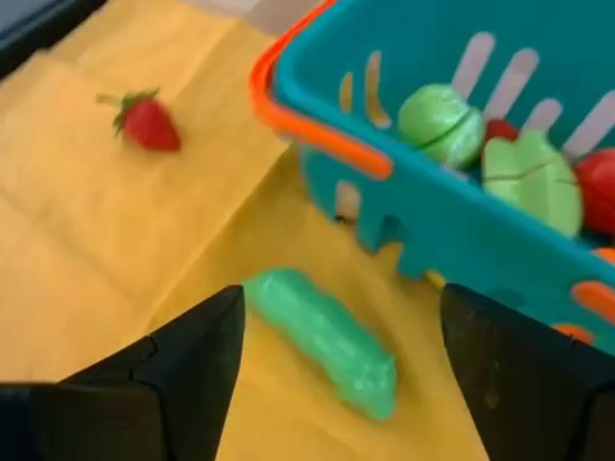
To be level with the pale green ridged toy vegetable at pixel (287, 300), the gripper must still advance 3.0 in.
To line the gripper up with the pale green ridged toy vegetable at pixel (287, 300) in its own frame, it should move 0.6 in left and 1.6 in down.
